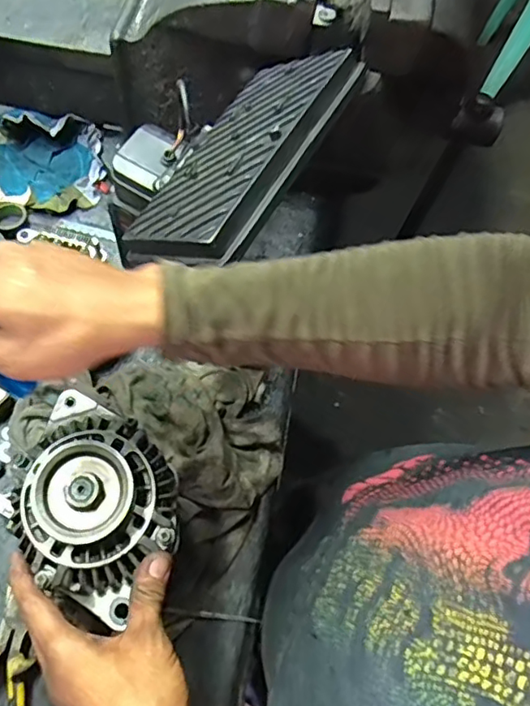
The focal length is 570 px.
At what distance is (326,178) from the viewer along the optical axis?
2.250 ft

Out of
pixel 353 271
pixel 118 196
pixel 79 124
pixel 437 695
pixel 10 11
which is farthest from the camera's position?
pixel 79 124

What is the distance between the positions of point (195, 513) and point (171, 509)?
0.359ft

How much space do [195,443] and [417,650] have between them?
27.2cm

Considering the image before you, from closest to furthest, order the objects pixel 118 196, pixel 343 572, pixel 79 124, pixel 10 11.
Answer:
pixel 343 572 < pixel 118 196 < pixel 10 11 < pixel 79 124

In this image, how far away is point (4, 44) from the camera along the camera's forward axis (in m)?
0.577

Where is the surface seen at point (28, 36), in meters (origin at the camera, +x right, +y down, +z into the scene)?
(-0.252, -0.336, 0.572)

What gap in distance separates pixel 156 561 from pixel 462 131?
0.542 m

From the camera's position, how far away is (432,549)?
0.321 m

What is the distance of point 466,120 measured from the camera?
64.1cm

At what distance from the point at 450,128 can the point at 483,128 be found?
0.141 feet

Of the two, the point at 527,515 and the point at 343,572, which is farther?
the point at 343,572

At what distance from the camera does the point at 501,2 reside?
2.361 metres

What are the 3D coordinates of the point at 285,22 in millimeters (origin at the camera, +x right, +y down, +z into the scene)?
(14, -268, 460)

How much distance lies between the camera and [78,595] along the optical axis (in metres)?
0.392

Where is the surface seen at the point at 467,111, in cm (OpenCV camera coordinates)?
(21.2, -25.9, 63.3)

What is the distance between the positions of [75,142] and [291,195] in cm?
28.0

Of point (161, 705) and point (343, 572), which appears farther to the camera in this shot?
point (343, 572)

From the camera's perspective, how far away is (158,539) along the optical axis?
1.316 feet

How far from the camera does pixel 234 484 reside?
1.715ft

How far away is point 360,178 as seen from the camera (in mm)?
679

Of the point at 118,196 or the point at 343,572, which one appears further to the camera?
the point at 118,196

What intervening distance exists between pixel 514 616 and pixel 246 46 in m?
0.463
